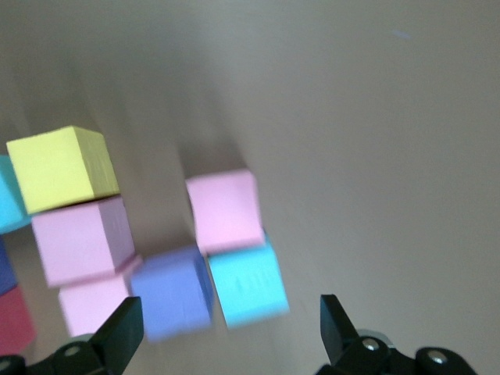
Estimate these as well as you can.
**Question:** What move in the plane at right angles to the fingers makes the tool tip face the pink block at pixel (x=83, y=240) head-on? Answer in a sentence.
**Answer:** Before approaching the pink block at pixel (x=83, y=240), the arm must first move 13.8cm to the left and 0.2cm up.

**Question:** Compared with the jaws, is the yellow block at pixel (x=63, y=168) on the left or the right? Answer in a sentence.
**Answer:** To grasp the yellow block at pixel (x=63, y=168), the jaws have to slide left.

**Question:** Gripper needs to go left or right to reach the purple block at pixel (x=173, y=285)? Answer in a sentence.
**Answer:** From the hand's current position, the purple block at pixel (x=173, y=285) is to the left.

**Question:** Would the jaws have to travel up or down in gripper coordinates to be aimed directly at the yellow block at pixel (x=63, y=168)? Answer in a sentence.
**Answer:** In the end effector's frame, pointing straight at the yellow block at pixel (x=63, y=168) requires the gripper to move up.

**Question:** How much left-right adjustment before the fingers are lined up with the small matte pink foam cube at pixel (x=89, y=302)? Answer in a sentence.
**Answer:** The arm's lateral step to align the jaws with the small matte pink foam cube at pixel (x=89, y=302) is 13.6cm to the left.

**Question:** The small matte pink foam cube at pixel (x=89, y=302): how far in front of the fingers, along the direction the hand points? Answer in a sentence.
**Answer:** Looking down the gripper's axis, the fingertips are behind the small matte pink foam cube at pixel (x=89, y=302) by 10.5cm.

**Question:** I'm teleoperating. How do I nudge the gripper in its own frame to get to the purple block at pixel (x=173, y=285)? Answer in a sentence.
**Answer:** Using the gripper's own axes, the move from the fingertips to the purple block at pixel (x=173, y=285) is 6.1cm to the left, 4.2cm down and 11.0cm forward.

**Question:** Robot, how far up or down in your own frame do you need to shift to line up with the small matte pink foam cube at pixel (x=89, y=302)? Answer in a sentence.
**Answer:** In the gripper's frame, the small matte pink foam cube at pixel (x=89, y=302) sits relative to its pointing line, up or down, at 5.7cm down.

